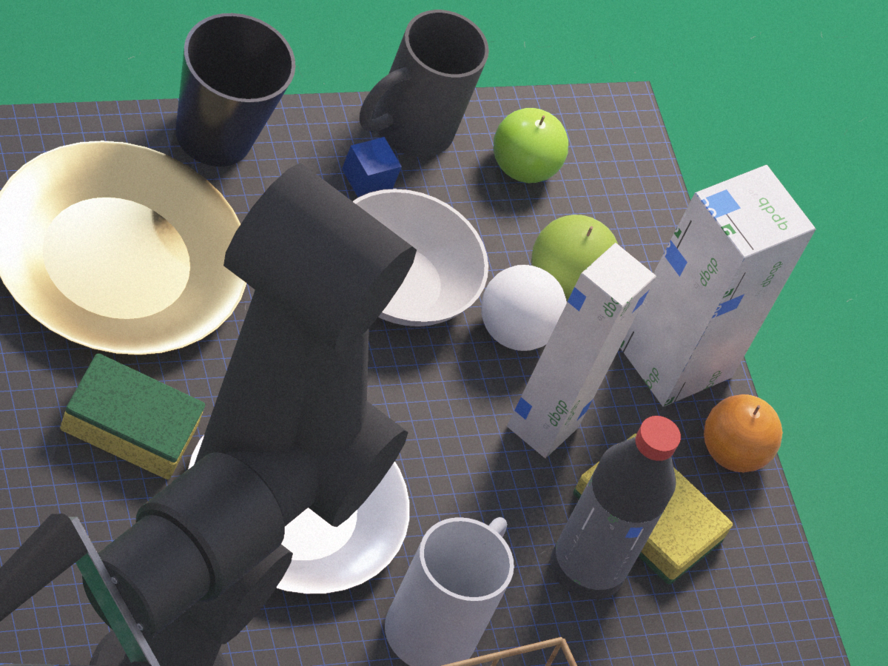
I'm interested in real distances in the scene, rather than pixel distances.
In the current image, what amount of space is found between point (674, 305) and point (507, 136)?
0.729 ft

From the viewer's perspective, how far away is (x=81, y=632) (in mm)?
2624

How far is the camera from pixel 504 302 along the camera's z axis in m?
2.826

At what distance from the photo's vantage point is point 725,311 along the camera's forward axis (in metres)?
2.787

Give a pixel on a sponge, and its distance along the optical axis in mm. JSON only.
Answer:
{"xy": [132, 416], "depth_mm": 2706}

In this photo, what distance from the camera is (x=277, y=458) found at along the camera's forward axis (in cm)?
229.0

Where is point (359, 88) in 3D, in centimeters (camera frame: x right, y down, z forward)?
(-8.9, -25.7, 385.6)

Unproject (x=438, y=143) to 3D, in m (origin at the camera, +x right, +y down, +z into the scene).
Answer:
(-0.004, -0.153, 2.951)

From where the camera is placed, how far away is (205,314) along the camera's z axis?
9.174 feet

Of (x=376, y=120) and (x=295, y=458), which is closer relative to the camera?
(x=295, y=458)

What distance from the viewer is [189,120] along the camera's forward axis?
2.864 metres

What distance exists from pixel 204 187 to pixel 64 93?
0.921 metres

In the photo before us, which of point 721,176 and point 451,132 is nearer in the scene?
point 451,132

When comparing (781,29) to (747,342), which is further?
(781,29)

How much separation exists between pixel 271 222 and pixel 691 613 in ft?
2.459

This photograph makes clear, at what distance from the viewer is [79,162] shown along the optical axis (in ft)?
9.346

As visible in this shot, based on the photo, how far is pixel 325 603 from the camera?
8.830 ft

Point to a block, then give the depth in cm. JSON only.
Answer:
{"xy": [371, 166], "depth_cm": 290.1}

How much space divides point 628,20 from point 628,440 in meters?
1.422
